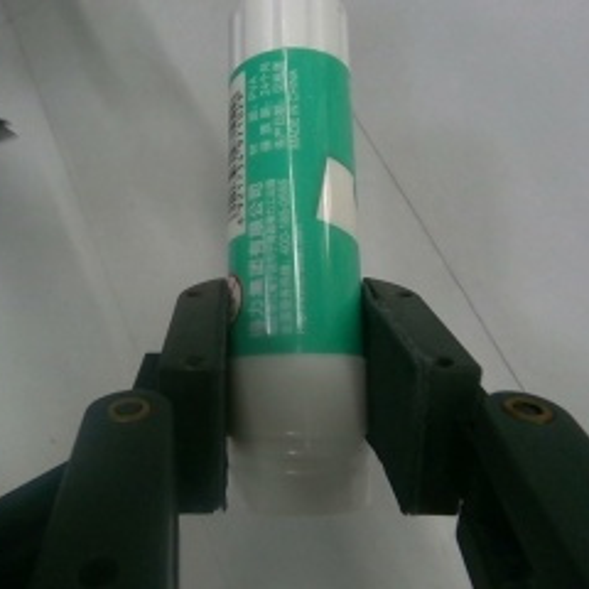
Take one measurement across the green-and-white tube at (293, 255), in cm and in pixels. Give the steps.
True size ≈ 2.1 cm
Edge pixels: (229, 257), (357, 255)
Size in the image = √((357 - 229)² + (257 - 255)²) = 128 px
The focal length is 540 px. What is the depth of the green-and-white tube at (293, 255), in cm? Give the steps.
Depth = focal length · true size / size in the image = 540 · 2.1 / 128 = 8.9 cm
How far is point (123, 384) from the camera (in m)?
0.161
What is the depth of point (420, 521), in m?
0.134
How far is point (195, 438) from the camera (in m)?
0.072
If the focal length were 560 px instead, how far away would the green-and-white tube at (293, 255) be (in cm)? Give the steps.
Depth = focal length · true size / size in the image = 560 · 2.1 / 128 = 9.2 cm
